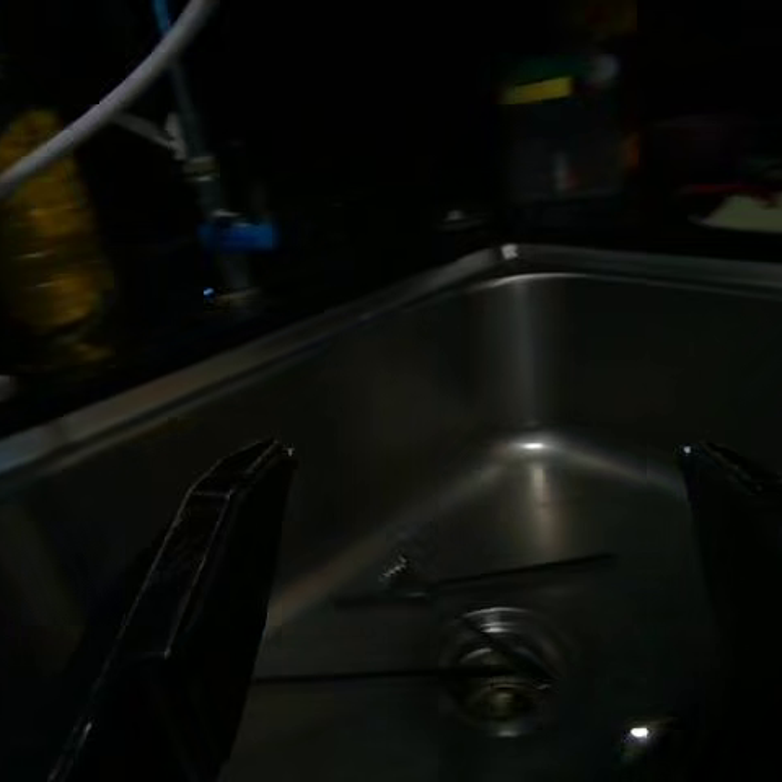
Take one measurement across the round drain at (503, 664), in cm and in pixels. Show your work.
Actual size ≈ 9.4 cm
Opposite edges: (503, 608), (503, 735)
Size in pixels = 735 − 608 = 127 px
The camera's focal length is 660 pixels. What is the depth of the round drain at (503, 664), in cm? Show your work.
Distance = focal length × actual size ÷ size in pixels = 660 × 9.4 ÷ 127 = 48.9 cm
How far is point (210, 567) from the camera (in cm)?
7.3
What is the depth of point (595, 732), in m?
0.43
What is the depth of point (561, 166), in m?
0.71
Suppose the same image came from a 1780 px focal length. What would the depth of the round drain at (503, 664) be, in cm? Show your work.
Distance = focal length × actual size ÷ size in pixels = 1780 × 9.4 ÷ 127 = 131.7 cm
